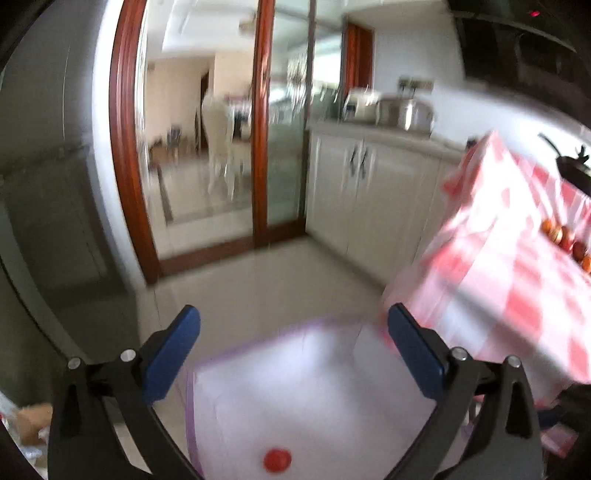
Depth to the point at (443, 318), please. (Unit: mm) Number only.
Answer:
174
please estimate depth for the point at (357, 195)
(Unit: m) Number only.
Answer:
1.06
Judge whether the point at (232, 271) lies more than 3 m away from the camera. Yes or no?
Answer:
No.
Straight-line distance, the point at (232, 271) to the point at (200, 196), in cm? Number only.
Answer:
132
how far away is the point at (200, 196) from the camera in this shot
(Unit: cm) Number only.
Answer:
217
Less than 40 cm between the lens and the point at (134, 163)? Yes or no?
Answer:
No.
